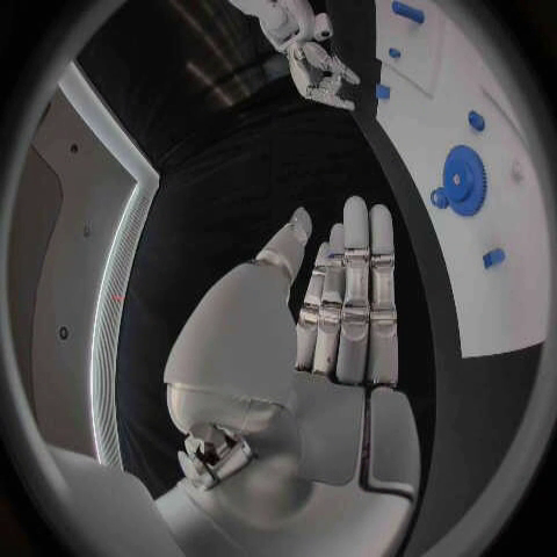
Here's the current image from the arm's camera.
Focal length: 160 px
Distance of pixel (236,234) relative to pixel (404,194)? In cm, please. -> The distance is about 73.7 cm.
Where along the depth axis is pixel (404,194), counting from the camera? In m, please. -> Depth: 0.221 m.
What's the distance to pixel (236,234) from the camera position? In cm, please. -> 79.9 cm from the camera.
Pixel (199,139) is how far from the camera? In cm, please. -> It's 121.4 cm away.
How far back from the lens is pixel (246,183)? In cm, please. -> Its depth is about 90.0 cm.
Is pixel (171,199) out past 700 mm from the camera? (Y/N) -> Y
